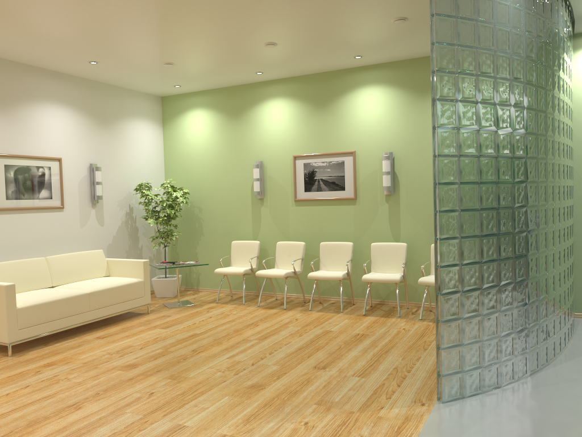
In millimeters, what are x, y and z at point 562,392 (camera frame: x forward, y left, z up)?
(3819, -2061, -1316)

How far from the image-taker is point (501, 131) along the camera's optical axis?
3882 millimetres

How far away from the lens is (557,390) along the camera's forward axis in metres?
3.86

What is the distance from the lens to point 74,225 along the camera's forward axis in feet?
23.3

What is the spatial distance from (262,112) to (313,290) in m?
2.90

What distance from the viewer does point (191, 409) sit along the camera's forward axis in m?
3.70

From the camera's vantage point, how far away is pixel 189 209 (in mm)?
8585

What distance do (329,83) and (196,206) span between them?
3.02 m

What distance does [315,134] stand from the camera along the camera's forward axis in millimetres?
7461

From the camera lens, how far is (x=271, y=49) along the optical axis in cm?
618

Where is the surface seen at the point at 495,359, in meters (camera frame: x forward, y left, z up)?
(3.90, -1.58, -1.09)

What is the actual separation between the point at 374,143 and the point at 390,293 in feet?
6.94

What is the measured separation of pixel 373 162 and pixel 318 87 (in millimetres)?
1396

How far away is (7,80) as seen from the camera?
624 cm

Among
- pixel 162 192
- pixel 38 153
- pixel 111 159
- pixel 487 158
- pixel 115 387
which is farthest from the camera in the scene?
pixel 162 192

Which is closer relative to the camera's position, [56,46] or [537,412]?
[537,412]

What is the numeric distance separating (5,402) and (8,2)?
342 centimetres

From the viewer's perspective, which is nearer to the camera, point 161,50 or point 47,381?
point 47,381

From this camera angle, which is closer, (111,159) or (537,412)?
(537,412)

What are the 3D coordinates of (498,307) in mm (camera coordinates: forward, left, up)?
(3906, -1610, -689)

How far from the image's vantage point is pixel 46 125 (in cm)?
673

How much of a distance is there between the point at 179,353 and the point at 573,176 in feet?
15.4

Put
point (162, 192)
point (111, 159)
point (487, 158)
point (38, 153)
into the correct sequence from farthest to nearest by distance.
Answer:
1. point (162, 192)
2. point (111, 159)
3. point (38, 153)
4. point (487, 158)
